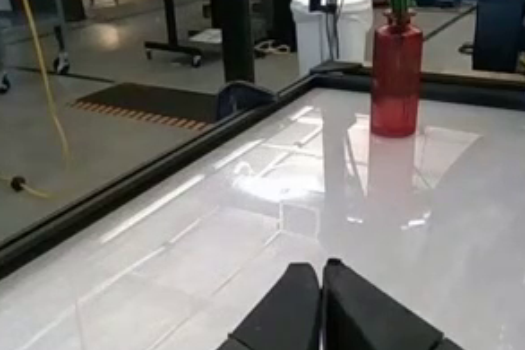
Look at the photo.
The estimated width of the red vase located at (398, 43) is 5cm.
Taking its longest dimension, the red vase located at (398, 43) measures about 12cm.
Along the camera's viewing axis, the red vase located at (398, 43) is 60cm out.
